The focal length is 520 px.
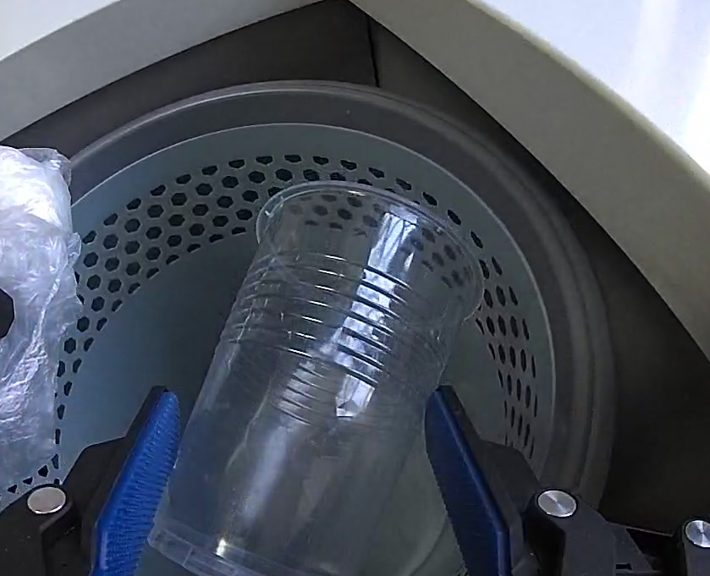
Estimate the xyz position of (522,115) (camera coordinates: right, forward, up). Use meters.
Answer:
(0.049, 0.140, 0.049)

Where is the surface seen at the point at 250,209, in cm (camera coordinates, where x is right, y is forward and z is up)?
(-5.7, 28.0, 4.3)

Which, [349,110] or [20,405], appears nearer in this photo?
[20,405]

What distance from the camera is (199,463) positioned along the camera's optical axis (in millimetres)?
114

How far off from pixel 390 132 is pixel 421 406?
0.129m

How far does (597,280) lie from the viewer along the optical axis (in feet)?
0.495

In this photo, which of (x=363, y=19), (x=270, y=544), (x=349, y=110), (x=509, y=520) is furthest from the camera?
(x=363, y=19)

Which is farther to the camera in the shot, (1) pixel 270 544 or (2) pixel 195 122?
(2) pixel 195 122

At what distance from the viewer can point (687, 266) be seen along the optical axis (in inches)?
3.93

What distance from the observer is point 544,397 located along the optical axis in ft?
0.521

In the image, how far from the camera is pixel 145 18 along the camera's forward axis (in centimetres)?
18.9

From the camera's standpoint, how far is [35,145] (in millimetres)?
211

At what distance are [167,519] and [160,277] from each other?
8.04 inches

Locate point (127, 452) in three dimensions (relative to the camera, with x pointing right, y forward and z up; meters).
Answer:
(-0.042, 0.088, -0.031)

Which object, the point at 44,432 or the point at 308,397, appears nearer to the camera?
the point at 308,397

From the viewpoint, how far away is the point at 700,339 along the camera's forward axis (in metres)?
0.103

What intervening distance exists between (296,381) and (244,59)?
18.1 centimetres

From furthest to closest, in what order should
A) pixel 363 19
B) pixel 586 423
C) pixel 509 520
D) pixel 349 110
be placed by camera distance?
pixel 363 19
pixel 349 110
pixel 586 423
pixel 509 520

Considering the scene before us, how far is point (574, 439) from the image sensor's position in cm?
12.7

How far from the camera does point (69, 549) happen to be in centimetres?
6.4

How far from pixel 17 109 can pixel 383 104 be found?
0.164 meters

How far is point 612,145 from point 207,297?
0.860 ft
